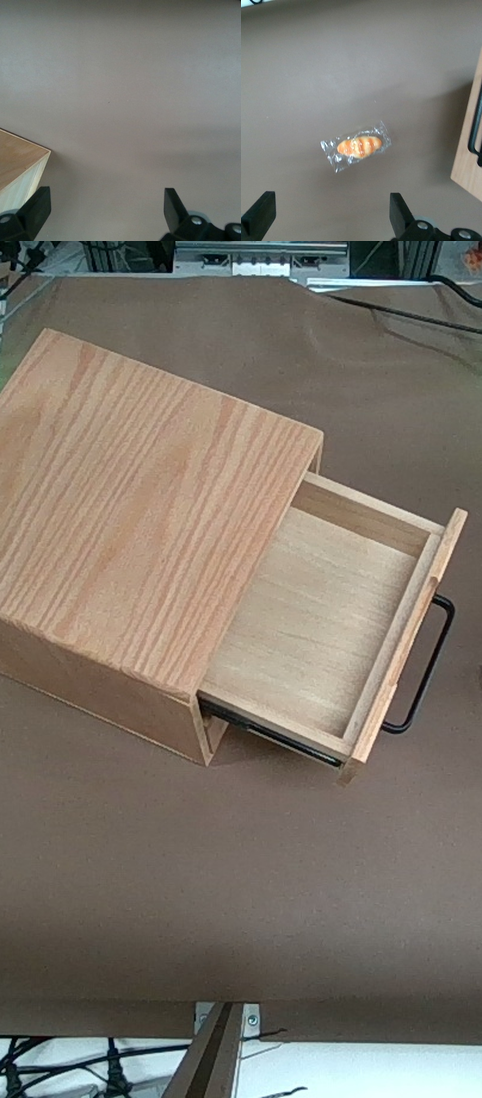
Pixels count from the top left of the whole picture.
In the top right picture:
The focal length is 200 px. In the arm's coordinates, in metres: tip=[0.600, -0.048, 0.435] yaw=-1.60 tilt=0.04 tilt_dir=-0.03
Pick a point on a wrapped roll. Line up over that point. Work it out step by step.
Wrapped roll: at (356, 145)
Going straight down, the gripper lands at: (341, 123)
Gap right in the image ~ 0.045 m
Gap up in the image ~ -0.060 m
Image right, in the arm's axes = (cos(yaw), sin(yaw)) = (cos(-1.60), sin(-1.60)) = (-0.029, -1.000)
Image up, in the arm's axes = (-sin(yaw), cos(yaw)) = (1.000, -0.029)
Move = gap right * image right + gap up * image up = 0.045 * (-0.029, -1.000) + (-0.060) * (1.000, -0.029) = (-0.061, -0.043) m
Goal = tip + move = (0.600, -0.048) + (-0.061, -0.043) = (0.539, -0.091) m
Length of the move = sqrt((-0.061)**2 + (-0.043)**2) = 0.075 m
Already lined up (within 0.02 m)? 0.075 >= 0.02, so no
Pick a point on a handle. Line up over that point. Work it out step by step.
Handle: at (479, 111)
Going straight down, the gripper lands at: (341, 123)
Gap right in the image ~ 0.267 m
Gap up in the image ~ 0.045 m
Image right, in the arm's axes = (cos(yaw), sin(yaw)) = (cos(-1.60), sin(-1.60)) = (-0.029, -1.000)
Image up, in the arm's axes = (-sin(yaw), cos(yaw)) = (1.000, -0.029)
Move = gap right * image right + gap up * image up = 0.267 * (-0.029, -1.000) + 0.045 * (1.000, -0.029) = (0.037, -0.268) m
Goal = tip + move = (0.600, -0.048) + (0.037, -0.268) = (0.637, -0.316) m
Length of the move = sqrt(0.037**2 + (-0.268)**2) = 0.271 m
Already lined up (within 0.02 m)? 0.271 >= 0.02, so no
